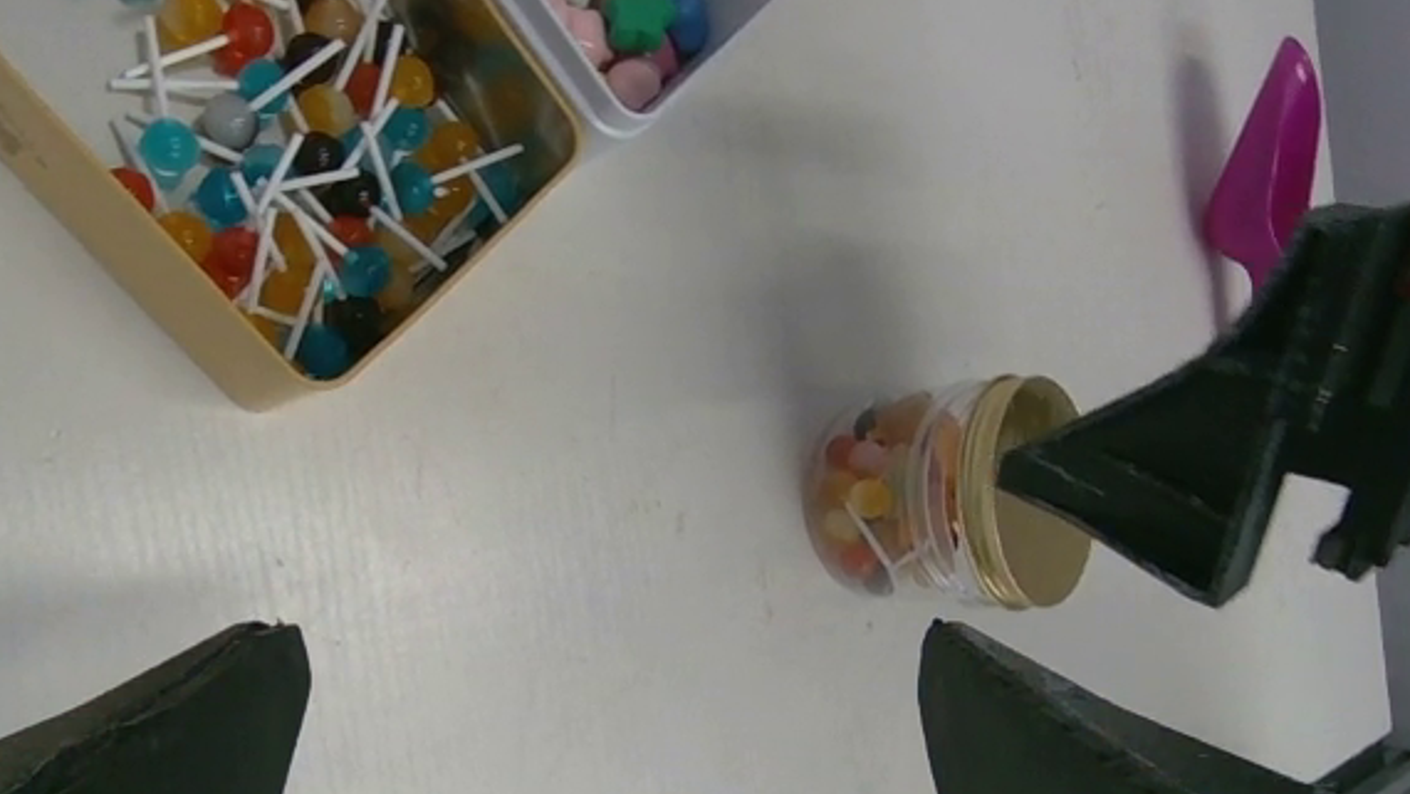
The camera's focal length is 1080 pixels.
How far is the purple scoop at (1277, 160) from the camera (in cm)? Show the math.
True size ≈ 9.9 cm
Edges: (1233, 257), (1315, 80)
Size in pixels = √((1315 − 1233)² + (257 − 80)²) = 195 px
Depth = focal length × true size / size in pixels = 1080 × 9.9 / 195 = 54.8 cm
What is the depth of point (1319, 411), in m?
0.26
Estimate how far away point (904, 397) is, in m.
0.41
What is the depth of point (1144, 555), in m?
0.29
